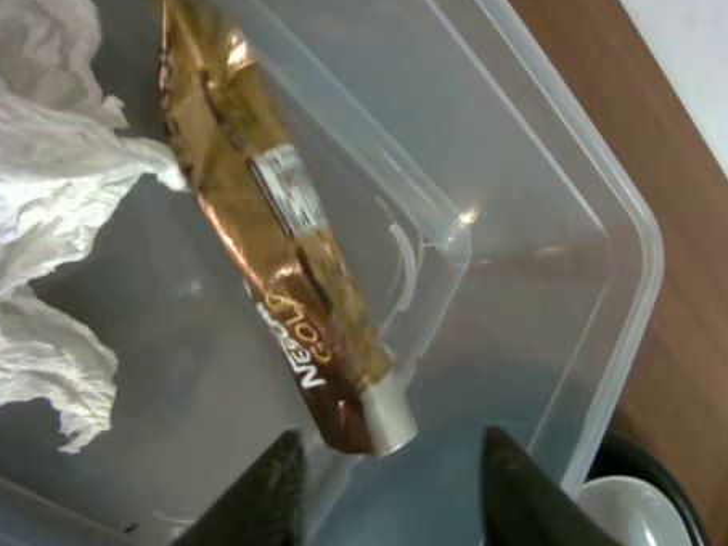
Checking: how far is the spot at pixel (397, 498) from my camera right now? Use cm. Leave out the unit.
18.6

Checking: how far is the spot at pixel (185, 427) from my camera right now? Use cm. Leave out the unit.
19.2

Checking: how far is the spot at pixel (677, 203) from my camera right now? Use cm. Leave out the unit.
35.2

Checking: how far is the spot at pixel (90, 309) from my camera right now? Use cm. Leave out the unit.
17.9

